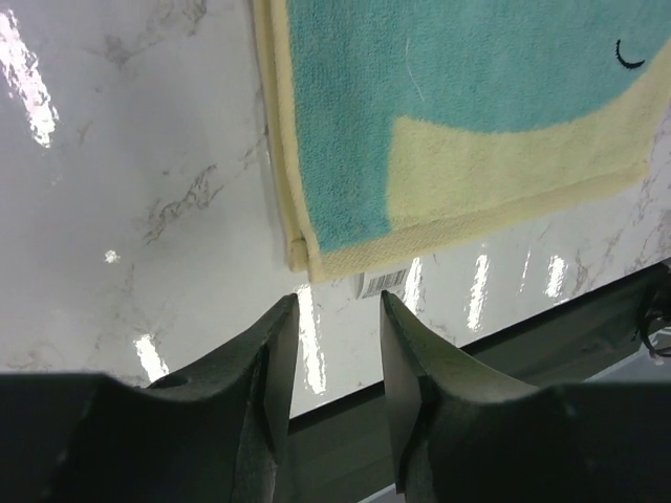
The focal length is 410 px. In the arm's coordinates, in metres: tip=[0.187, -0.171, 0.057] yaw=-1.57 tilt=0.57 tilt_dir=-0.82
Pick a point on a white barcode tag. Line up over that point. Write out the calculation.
White barcode tag: at (390, 278)
Spot straight below the gripper: (295, 252)
Gap right in the image ≈ 0.056 m
Gap up in the image ≈ -0.034 m
Image right, in the arm's axes = (cos(yaw), sin(yaw)) = (cos(-1.57), sin(-1.57)) = (0.001, -1.000)
Image up, in the arm's axes = (-sin(yaw), cos(yaw)) = (1.000, 0.001)
Move = gap right × image right + gap up × image up = 0.056 × (0.001, -1.000) + (-0.034) × (1.000, 0.001) = (-0.034, -0.056) m
Target = tip + move = (0.187, -0.171) + (-0.034, -0.056) = (0.153, -0.227) m
Distance to move = √((-0.034)² + (-0.056)²) = 0.066 m
Already lined up (within 0.02 m)? 0.066 ≥ 0.02, so no
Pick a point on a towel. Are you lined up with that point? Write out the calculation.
Towel: at (434, 125)
Spot straight below the gripper: (295, 252)
Gap right in the image ≈ 0.068 m
Gap up in the image ≈ 0.050 m
Image right, in the arm's axes = (cos(yaw), sin(yaw)) = (cos(-1.57), sin(-1.57)) = (0.001, -1.000)
Image up, in the arm's axes = (-sin(yaw), cos(yaw)) = (1.000, 0.001)
Move = gap right × image right + gap up × image up = 0.068 × (0.001, -1.000) + 0.050 × (1.000, 0.001) = (0.050, -0.068) m
Target = tip + move = (0.187, -0.171) + (0.050, -0.068) = (0.237, -0.239) m
Distance to move = √(0.050² + (-0.068)²) = 0.084 m
Lined up (within 0.02 m)? 0.084 ≥ 0.02, so no
